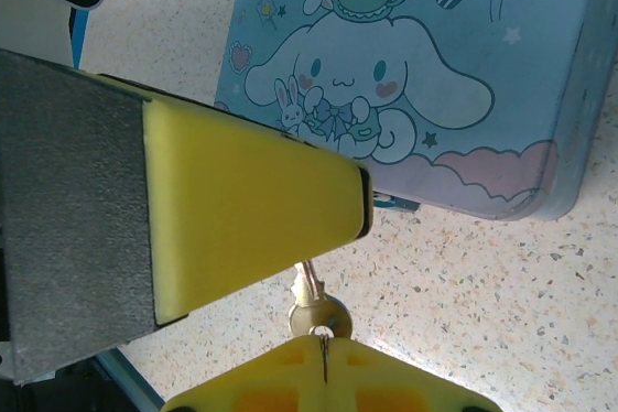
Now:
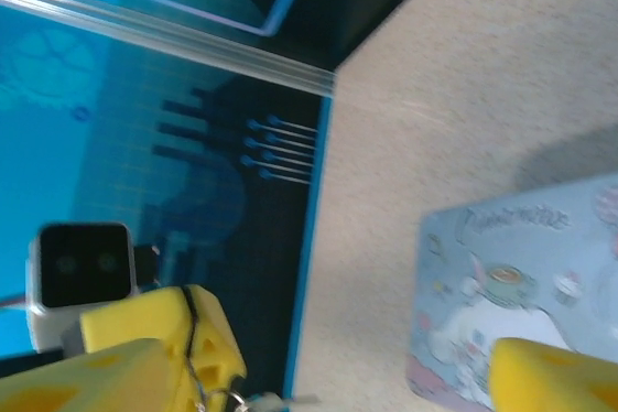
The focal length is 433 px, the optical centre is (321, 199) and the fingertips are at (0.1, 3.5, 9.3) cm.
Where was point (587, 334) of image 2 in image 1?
[469, 41]
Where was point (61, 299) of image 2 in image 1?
out of view
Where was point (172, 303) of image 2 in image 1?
out of view
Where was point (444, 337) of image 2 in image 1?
[268, 74]
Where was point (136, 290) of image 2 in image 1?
out of view
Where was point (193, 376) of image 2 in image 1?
out of view
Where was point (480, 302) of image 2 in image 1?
[327, 21]
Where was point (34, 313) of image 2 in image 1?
out of view
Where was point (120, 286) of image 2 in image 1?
out of view
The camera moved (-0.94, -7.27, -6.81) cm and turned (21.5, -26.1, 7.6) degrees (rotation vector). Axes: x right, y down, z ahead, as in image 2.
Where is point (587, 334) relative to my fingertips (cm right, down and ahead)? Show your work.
Match in image 1: (469, 41)
Lens distortion: small
Corrected for the turn = (469, 41) rotated by (-21.5, 26.1, -7.6) degrees = (707, 155)
Disparity in y = 155 - 334 = -179 px
Pixels from centre = 155 - 199 = -44 px
Depth = (focal length * move down - pixels from centre * move ahead) / disparity = (433 * (-7.27) - (-44) * (-6.81)) / (-179) = (-3147.91 - 299.64) / (-179) = -3447.55 / (-179) = 19.3 cm
Right of the camera: about 12.1 cm
Down from the camera: about 6.1 cm
Offset = (right, down, depth) - fingertips = (12.1, 6.1, 19.3) - (0.1, 3.5, 9.3) = (12.0, 2.6, 10.0) cm
Would the fingertips close on that exact spot? no
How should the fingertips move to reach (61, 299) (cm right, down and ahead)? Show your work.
Match in image 1: out of view, so can't triangulate
Estimated depth: about 19.7 cm
Right of the camera: about -12.0 cm
Down from the camera: about 4.6 cm
Offset = (right, down, depth) - fingertips = (-12.0, 4.6, 19.7) - (0.1, 3.5, 9.3) = (-12.1, 1.1, 10.4) cm
Would the fingertips close on that exact spot? no
